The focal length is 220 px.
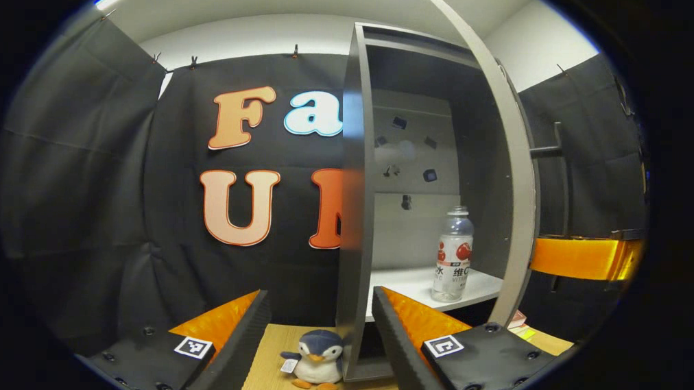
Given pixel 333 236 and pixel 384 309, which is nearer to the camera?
pixel 384 309

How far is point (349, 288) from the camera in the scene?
377 mm

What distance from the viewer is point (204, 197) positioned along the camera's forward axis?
2.254ft

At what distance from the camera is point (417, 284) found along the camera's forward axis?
17.22 inches

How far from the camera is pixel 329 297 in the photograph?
68.8cm

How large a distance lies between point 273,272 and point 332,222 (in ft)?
0.95

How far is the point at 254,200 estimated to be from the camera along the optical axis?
0.69 m

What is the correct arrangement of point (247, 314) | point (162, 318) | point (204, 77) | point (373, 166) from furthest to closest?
point (204, 77) > point (162, 318) > point (373, 166) > point (247, 314)

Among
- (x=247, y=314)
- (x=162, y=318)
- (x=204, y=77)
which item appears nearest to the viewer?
(x=247, y=314)

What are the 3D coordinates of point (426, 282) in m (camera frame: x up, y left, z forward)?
(-0.224, -0.188, 0.442)

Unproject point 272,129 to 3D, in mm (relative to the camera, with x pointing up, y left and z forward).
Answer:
(269, 263, 724)

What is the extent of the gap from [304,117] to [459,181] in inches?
23.48

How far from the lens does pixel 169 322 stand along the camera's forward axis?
54.3 cm

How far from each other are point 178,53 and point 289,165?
1.08m

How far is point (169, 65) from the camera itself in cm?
68.9

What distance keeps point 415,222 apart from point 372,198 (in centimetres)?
34.8

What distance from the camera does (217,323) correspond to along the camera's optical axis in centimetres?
8.3

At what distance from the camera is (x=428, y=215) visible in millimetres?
596

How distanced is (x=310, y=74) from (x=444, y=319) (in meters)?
0.99

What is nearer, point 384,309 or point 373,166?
point 384,309

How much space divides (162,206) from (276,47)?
3.209ft

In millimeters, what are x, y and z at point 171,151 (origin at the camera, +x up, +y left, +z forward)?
(208, 713, 669)
